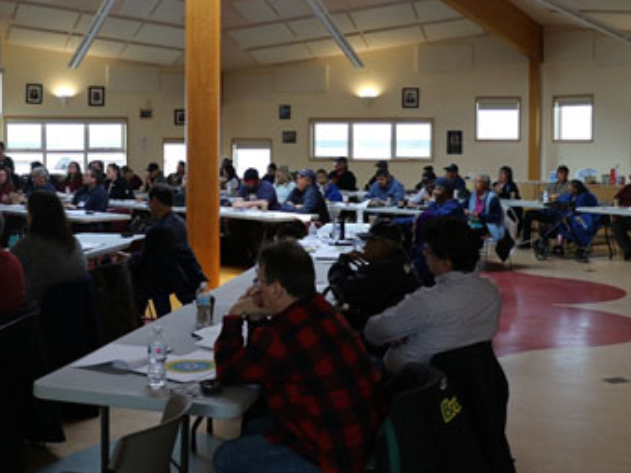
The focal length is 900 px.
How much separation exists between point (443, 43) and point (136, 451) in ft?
48.4

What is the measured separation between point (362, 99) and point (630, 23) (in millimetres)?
5068

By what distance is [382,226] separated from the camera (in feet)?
15.0

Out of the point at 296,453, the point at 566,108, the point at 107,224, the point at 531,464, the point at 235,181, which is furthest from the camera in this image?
the point at 566,108

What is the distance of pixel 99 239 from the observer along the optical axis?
7399 mm

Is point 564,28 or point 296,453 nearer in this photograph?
point 296,453

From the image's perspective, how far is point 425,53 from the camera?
54.2ft

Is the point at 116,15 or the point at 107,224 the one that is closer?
the point at 107,224

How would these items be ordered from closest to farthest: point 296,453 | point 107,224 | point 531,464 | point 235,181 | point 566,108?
point 296,453 → point 531,464 → point 107,224 → point 235,181 → point 566,108

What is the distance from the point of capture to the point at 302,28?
49.9ft

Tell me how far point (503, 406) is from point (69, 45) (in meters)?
14.5

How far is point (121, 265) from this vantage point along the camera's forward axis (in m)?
5.11

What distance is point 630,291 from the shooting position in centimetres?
937

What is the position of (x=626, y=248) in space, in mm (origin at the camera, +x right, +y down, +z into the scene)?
(3910, 136, 11977)

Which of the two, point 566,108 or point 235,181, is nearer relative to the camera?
point 235,181

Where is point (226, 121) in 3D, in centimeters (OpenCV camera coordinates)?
(-183, -234, 1824)

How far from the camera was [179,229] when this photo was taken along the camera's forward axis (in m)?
6.16

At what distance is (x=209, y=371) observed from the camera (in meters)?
3.13

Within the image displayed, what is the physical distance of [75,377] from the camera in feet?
9.91

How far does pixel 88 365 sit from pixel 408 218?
856 centimetres

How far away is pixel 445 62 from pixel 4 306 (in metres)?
13.6

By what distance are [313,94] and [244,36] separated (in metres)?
2.15

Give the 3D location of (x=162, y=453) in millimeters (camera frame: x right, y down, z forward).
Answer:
(-439, 622, 2588)
